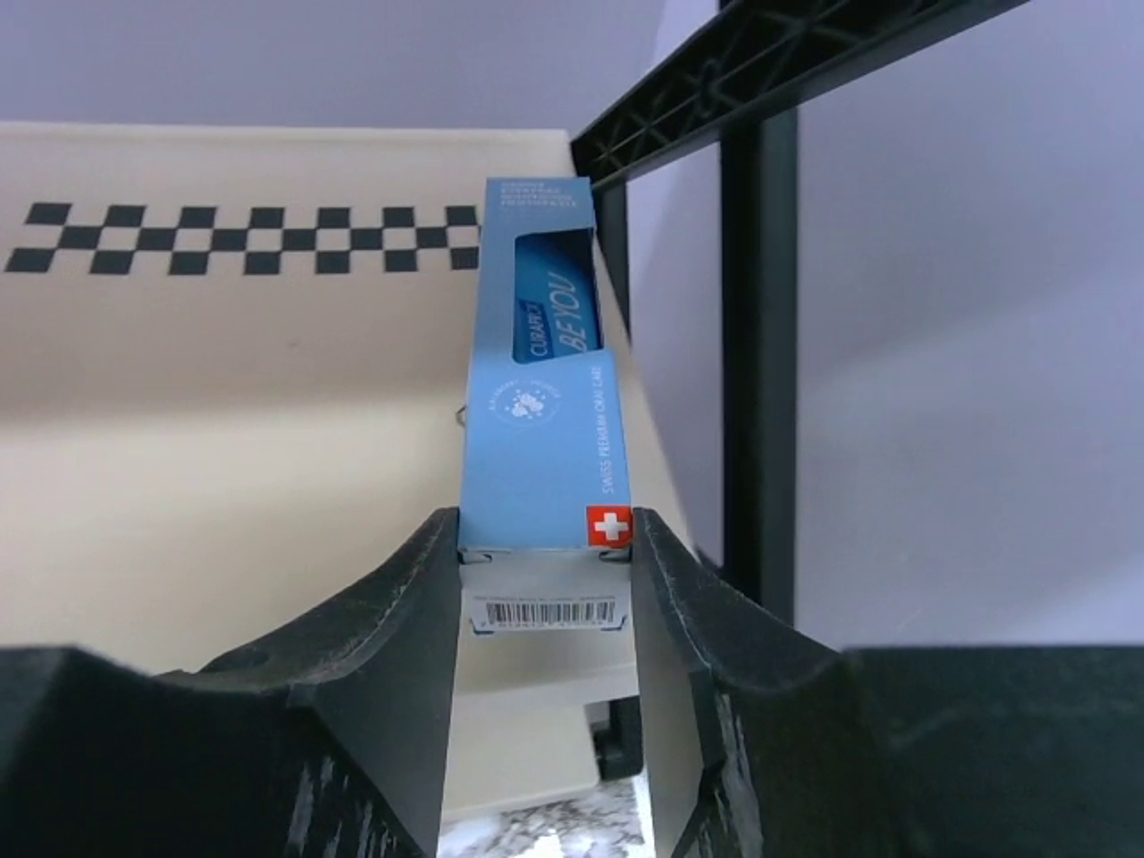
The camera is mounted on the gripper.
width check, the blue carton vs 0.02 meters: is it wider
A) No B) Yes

B)

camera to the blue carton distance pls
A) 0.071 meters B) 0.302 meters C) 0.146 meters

C)

